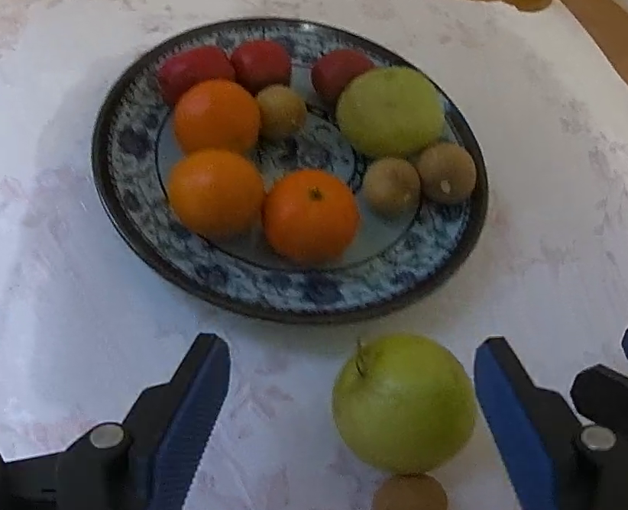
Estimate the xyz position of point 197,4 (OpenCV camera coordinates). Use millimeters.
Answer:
(-80, -164, 273)

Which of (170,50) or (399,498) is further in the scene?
(170,50)

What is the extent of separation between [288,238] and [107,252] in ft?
0.238

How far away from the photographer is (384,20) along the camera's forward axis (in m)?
0.297

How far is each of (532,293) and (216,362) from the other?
0.512 ft

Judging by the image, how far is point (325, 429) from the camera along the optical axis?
0.156 meters

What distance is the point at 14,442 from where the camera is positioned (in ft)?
0.420

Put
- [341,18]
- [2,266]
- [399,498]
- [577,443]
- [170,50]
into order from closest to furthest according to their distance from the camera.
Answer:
[577,443], [399,498], [2,266], [170,50], [341,18]

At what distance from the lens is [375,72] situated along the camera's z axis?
19.3cm

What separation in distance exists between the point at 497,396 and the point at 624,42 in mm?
536

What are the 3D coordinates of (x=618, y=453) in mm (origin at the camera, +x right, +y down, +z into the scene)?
(53, 37, 65)

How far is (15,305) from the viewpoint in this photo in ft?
0.498

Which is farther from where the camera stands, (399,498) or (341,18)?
(341,18)

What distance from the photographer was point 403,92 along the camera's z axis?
0.186 m

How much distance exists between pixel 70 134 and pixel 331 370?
158mm

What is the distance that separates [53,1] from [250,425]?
0.296 m

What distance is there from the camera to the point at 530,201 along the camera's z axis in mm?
232

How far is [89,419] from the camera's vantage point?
14.0cm

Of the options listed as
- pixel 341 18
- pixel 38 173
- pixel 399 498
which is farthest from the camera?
pixel 341 18

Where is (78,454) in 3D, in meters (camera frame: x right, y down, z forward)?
(-0.042, 0.036, 0.071)

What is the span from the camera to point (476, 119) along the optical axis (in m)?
0.258

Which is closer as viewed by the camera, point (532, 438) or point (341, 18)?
point (532, 438)
